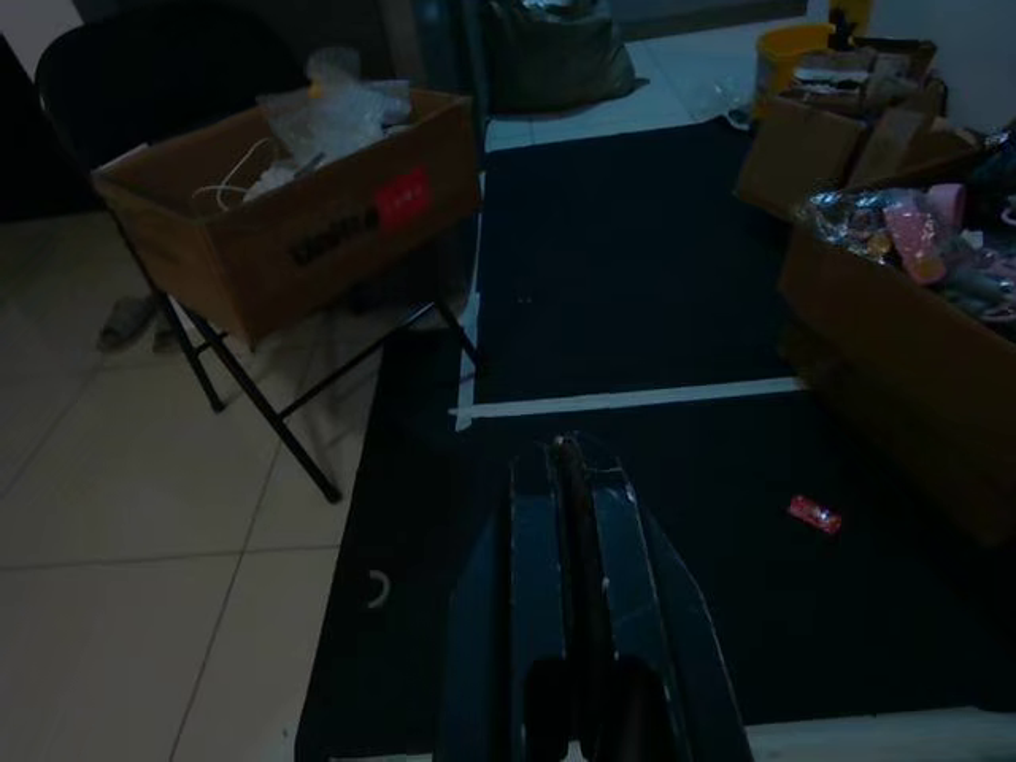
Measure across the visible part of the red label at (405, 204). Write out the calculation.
Real size ≈ 5.8 cm
Endpoints: (394, 182), (412, 218)
Size in the image = √((412 - 394)² + (218 - 182)²) = 40 px
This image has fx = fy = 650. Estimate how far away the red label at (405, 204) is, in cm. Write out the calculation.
Distance from the camera = focal length · real size / size in the image = 650 · 5.8 / 40 = 94.2 cm
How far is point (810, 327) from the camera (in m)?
1.041
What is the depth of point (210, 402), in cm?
135.1
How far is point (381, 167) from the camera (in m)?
0.854
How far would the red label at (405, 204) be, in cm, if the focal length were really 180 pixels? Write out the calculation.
Distance from the camera = focal length · real size / size in the image = 180 · 5.8 / 40 = 26.1 cm
